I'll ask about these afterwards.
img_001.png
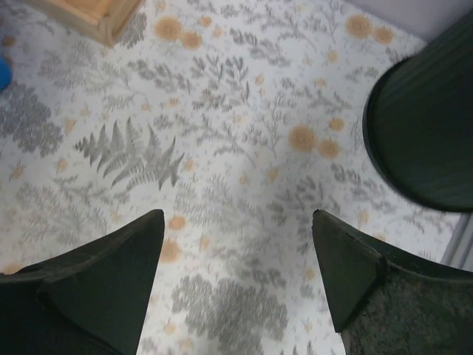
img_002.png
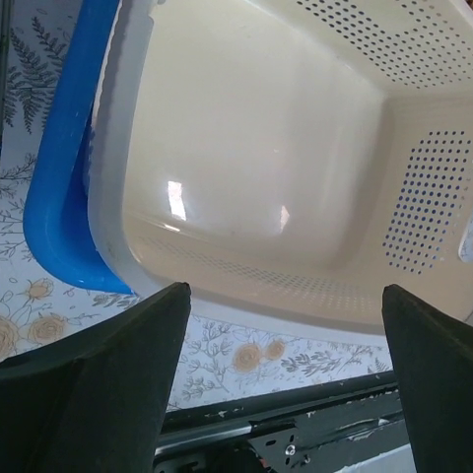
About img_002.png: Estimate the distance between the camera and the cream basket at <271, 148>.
roughly 41.1 cm
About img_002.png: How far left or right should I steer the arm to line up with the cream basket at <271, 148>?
left 1.9 cm
